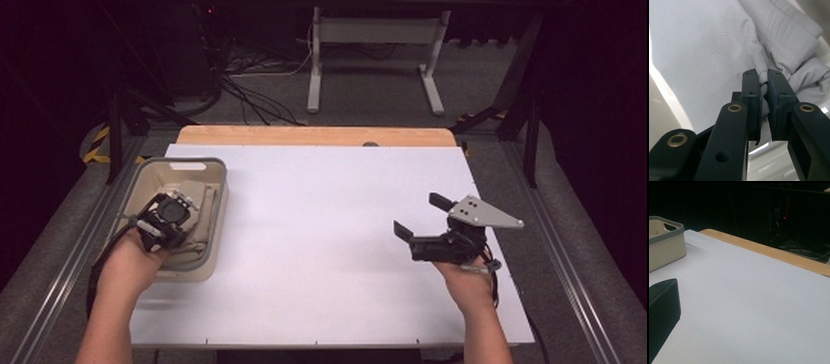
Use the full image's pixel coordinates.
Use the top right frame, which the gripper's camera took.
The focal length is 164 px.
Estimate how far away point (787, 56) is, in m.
0.10
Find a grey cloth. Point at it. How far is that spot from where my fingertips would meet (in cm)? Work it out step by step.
Where the fingertips would meet: pixel (757, 83), depth ≈ 10.8 cm
Grey cloth: pixel (714, 48), depth ≈ 11.8 cm
Ahead = object depth − fingertip depth = 11.8 − 10.8 = 1.0 cm
Right of the fingertips ≈ -3.0 cm
Down from the fingertips ≈ -2.5 cm
Straight-line distance = √(ahead² + right² + down²) = √(1.0² + (-3.0)² + (-2.5)²) = 4.0 cm
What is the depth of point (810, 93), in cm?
12.3
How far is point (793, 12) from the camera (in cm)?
10.8
